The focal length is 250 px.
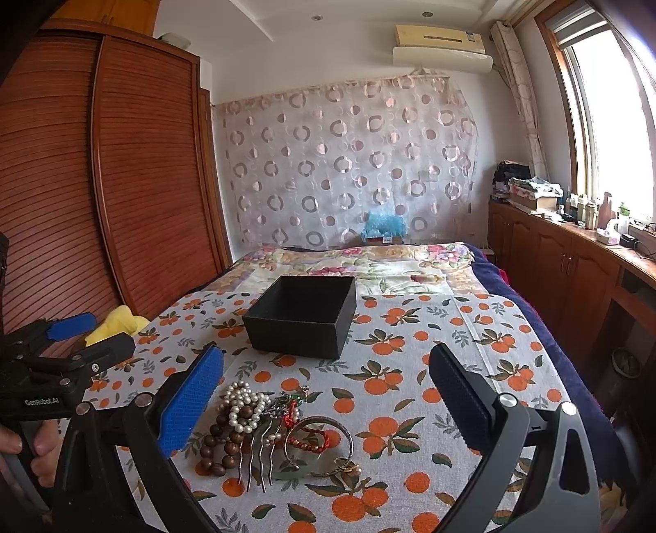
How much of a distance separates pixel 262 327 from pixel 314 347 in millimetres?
70

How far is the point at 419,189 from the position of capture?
6.354 feet

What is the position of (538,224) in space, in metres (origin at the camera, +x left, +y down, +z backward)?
(-1.315, -0.321, -1.130)

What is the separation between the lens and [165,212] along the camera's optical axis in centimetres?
99.1

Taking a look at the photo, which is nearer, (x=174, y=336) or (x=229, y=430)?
(x=229, y=430)

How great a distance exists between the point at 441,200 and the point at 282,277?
193.2 centimetres

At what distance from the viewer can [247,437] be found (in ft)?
0.66

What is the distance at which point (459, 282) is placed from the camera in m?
1.03

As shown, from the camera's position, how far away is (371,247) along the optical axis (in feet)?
5.01

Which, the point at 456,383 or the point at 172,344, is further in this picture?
the point at 172,344

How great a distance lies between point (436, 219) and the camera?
77.83 inches

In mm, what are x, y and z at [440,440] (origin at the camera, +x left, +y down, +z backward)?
(-103, 149, -177)

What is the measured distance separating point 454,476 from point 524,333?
0.24m

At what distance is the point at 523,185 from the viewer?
1.23 metres

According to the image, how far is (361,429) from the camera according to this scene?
0.21m

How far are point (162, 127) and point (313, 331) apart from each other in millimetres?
1249

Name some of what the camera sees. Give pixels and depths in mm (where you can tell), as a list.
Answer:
- open black box [303,313]: 407 mm
- yellow plush toy [115,323]: 529 mm
- metal hair comb [261,459]: 181 mm
- pearl string [242,405]
- brown wooden bead bracelet [215,447]
- bangle [320,447]

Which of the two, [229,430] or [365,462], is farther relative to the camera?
[229,430]
